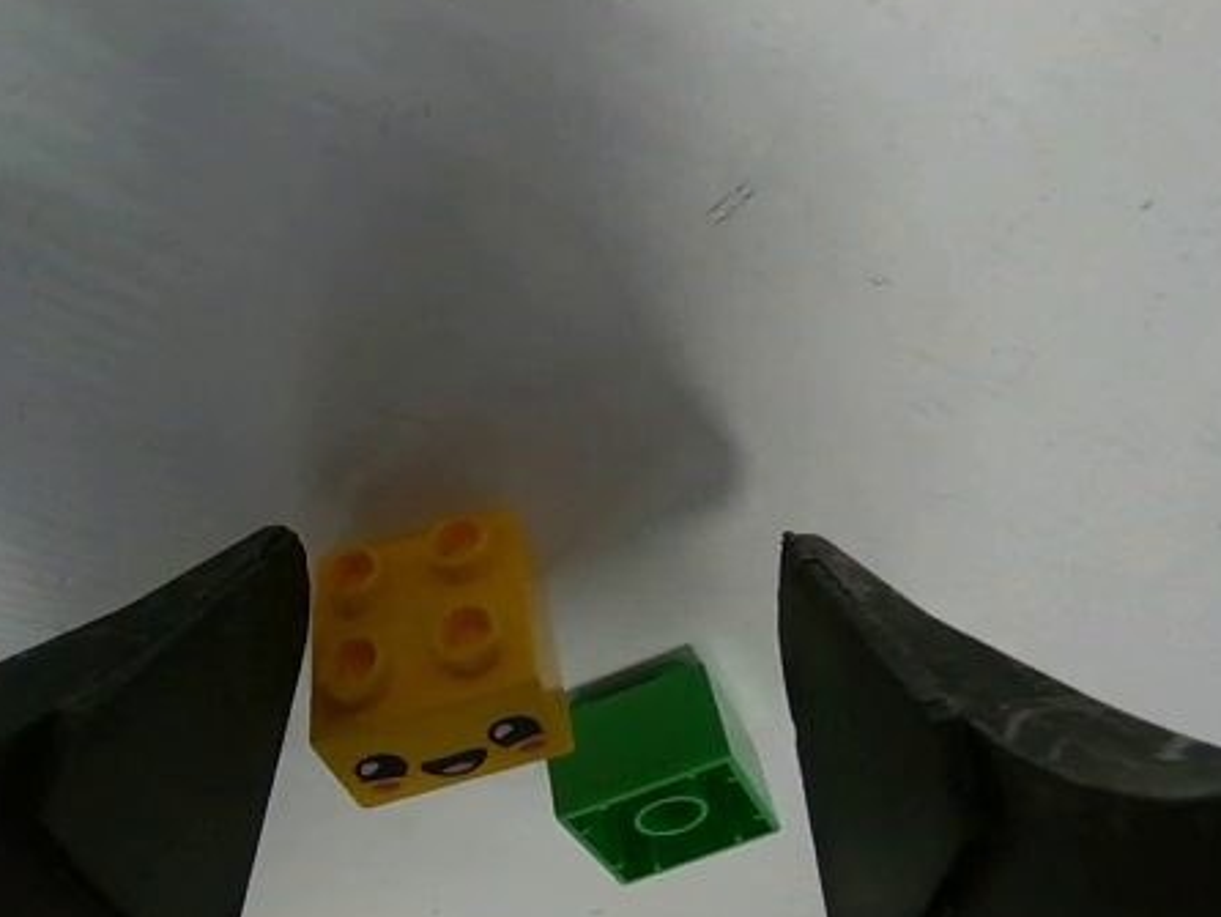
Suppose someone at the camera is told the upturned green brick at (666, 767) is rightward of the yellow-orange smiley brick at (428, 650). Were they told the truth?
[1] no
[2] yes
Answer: [2]
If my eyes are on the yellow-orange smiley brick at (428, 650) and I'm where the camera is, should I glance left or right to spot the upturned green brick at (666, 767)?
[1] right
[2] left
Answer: [1]
